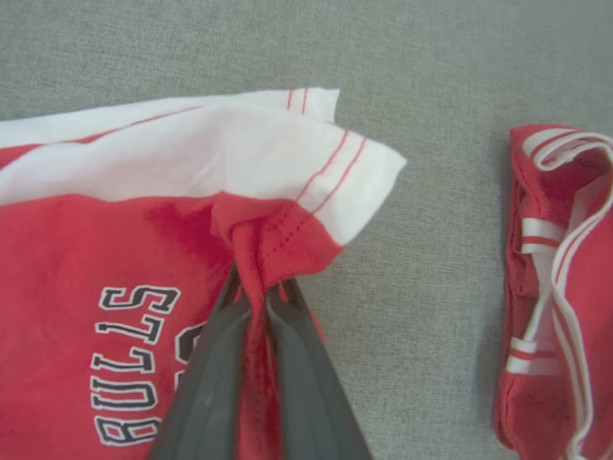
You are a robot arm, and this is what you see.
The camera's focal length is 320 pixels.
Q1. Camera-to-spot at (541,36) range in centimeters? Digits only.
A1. 21.5

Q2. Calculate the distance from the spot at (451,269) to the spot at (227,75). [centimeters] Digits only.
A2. 15.1

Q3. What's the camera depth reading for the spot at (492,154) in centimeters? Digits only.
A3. 18.6

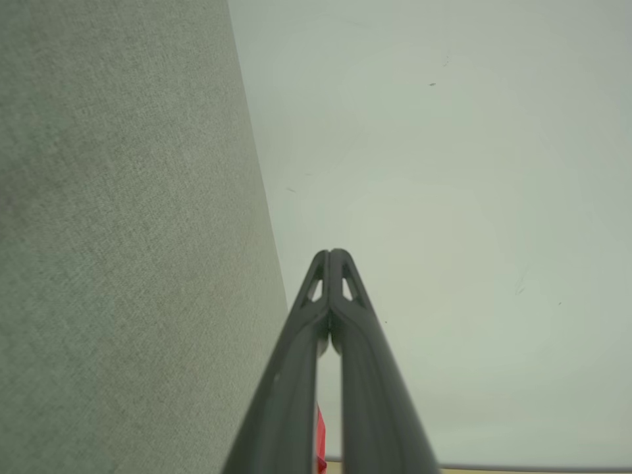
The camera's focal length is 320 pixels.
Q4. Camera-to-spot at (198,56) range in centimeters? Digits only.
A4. 29.8

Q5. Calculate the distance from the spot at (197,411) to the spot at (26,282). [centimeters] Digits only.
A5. 19.5

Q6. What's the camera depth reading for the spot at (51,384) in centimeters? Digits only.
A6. 14.3

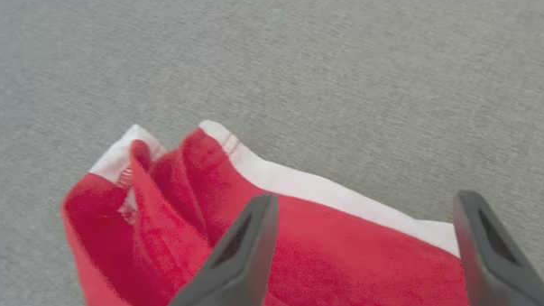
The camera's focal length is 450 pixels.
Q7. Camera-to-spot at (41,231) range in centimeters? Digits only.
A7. 27.9

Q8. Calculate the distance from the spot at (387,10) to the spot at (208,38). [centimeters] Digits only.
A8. 11.8

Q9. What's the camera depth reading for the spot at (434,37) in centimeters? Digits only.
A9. 26.7

